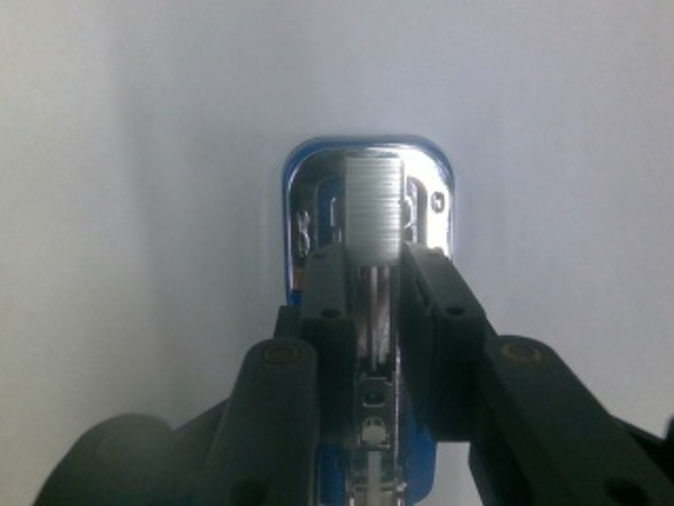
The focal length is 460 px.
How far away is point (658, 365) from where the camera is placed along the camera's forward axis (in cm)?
16.5

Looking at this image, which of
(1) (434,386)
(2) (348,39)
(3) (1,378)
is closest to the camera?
(1) (434,386)

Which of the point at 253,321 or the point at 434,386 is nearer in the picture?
the point at 434,386

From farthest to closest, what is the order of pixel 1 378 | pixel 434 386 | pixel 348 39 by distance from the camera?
pixel 1 378 → pixel 348 39 → pixel 434 386

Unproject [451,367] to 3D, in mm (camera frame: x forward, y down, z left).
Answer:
(76, 19, -19)

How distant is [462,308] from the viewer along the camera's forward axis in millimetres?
78

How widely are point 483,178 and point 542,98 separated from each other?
32 mm

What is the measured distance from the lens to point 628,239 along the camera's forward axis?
6.22 inches

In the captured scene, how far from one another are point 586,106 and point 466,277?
6.9 centimetres

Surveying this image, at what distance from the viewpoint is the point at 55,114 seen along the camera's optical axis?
15.2 centimetres

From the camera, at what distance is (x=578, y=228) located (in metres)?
0.158

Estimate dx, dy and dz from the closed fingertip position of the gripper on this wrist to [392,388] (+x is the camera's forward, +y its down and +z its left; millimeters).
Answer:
(7, 27, -7)

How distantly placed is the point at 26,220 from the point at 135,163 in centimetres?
4.5

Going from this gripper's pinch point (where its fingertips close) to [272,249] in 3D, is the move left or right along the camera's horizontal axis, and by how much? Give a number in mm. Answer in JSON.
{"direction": "left", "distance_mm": 30}

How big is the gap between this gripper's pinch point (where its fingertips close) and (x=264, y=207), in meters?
0.061

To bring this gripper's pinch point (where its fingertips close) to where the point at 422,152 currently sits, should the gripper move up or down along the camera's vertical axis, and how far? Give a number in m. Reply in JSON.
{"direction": "up", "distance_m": 0.040}

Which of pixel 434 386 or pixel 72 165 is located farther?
pixel 72 165

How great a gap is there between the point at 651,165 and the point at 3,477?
265 millimetres

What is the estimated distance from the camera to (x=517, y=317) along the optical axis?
16.3 cm

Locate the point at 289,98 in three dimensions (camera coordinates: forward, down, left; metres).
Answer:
(0.151, -0.051, 0.016)

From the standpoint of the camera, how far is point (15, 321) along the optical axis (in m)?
0.165

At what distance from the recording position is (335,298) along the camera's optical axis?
3.24 inches

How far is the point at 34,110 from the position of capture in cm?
15.2

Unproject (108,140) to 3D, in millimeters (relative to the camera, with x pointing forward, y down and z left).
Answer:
(154, -38, 78)

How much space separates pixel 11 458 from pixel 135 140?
13.3 cm

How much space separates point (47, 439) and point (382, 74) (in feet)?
0.599
